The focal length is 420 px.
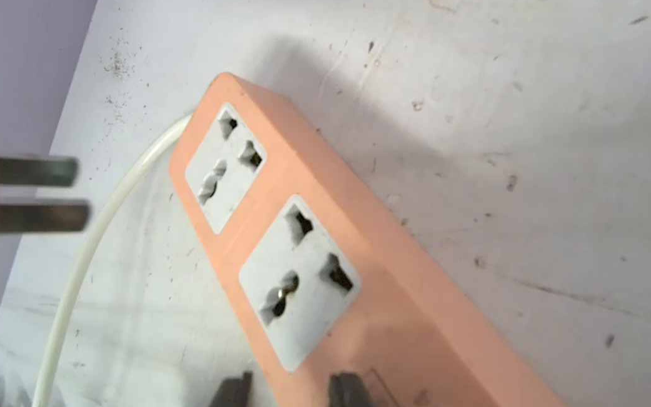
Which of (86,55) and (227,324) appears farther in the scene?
(86,55)

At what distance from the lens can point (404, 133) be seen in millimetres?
139

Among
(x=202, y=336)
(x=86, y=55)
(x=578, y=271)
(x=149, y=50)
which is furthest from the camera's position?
(x=86, y=55)

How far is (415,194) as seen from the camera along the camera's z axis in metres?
0.135

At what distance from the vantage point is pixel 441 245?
0.128 metres

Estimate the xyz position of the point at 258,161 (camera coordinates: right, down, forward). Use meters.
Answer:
(-0.023, -0.014, 0.142)

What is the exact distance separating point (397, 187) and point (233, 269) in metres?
0.058

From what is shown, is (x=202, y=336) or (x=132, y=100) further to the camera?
(x=132, y=100)

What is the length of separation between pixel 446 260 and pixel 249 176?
65 mm

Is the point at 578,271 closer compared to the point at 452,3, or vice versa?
the point at 578,271

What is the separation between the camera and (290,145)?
129 millimetres

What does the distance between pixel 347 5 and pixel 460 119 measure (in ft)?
0.218

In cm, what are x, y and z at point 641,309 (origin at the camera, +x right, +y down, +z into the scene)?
(6.8, 2.1, 10.1)

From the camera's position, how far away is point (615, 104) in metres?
0.107

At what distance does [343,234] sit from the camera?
112 mm

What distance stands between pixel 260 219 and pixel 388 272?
0.152 ft

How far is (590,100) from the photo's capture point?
0.110 meters

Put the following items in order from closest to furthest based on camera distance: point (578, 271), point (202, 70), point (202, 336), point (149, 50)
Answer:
point (578, 271)
point (202, 336)
point (202, 70)
point (149, 50)

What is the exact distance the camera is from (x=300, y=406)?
11.4 centimetres

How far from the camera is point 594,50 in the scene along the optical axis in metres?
0.111

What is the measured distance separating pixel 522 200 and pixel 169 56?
208 mm

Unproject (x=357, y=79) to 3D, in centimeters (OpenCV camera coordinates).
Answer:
(1.1, -4.3, 15.4)

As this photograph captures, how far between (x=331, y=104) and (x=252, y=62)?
0.055 meters
